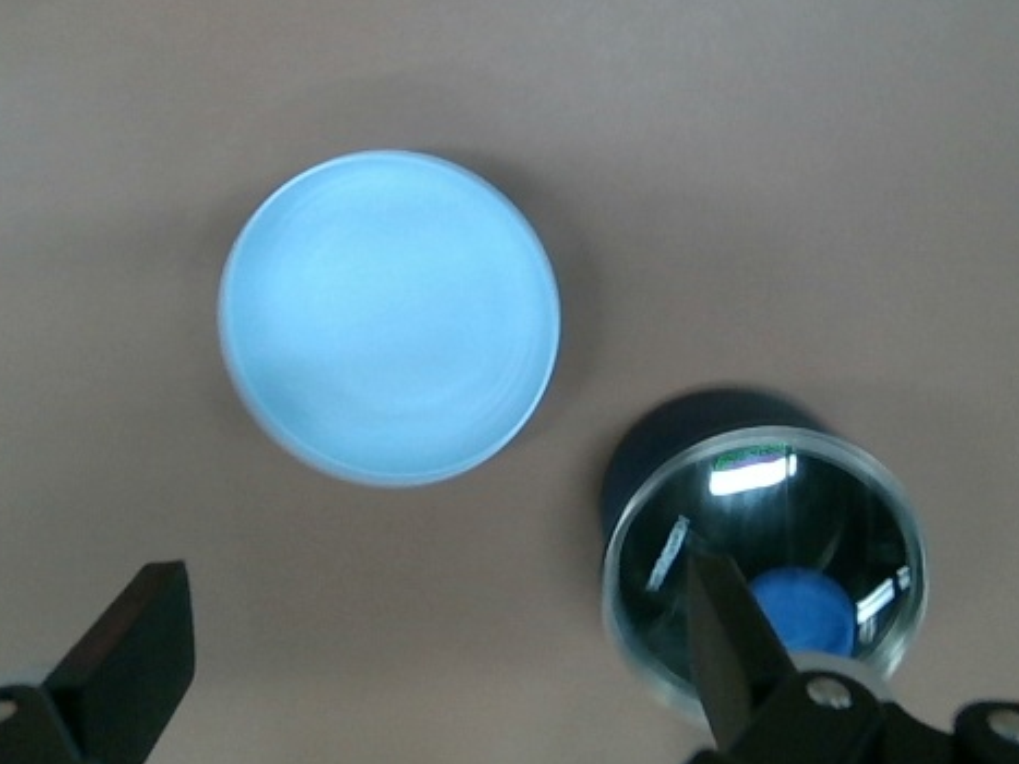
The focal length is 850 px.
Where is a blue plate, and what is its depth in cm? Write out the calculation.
Pixel: (391, 295)
Edges: (219, 317), (559, 317)
Size in pixels = 559 - 219 = 340 px
Real size ≈ 19.9 cm
Depth = focal length × real size / size in pixels = 850 × 19.9 / 340 = 49.8 cm
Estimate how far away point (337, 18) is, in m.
0.483
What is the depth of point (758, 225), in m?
0.494
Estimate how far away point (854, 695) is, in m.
0.102
